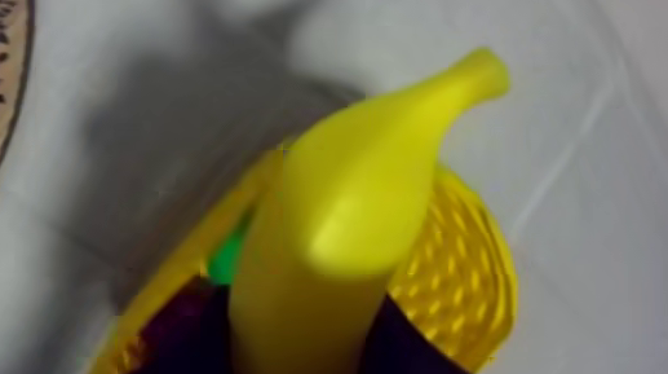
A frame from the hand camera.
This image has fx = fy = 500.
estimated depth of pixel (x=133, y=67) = 258 millimetres
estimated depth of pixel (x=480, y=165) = 347 millimetres
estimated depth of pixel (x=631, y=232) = 429 millimetres
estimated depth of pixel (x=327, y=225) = 92 millimetres
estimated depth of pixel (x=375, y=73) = 304 millimetres
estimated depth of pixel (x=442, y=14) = 308 millimetres
